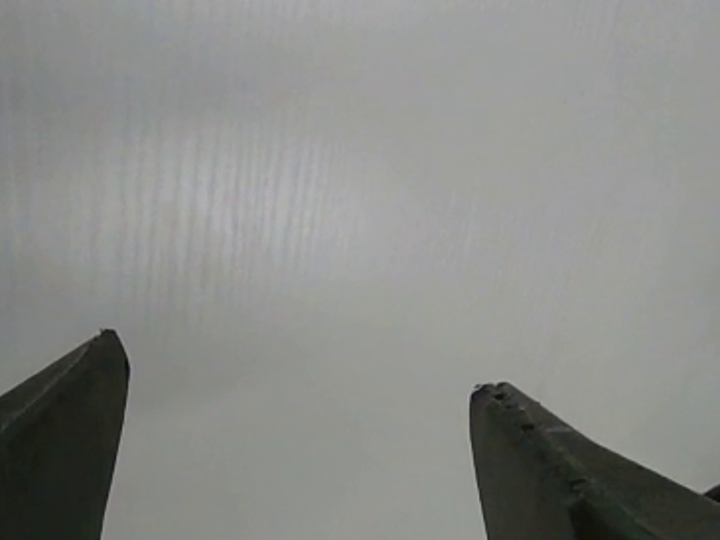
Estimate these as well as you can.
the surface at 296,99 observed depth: 0.241 m
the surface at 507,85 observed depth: 0.298 m
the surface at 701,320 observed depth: 0.475 m
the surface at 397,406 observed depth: 0.322 m
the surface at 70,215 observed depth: 0.207 m
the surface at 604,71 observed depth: 0.333 m
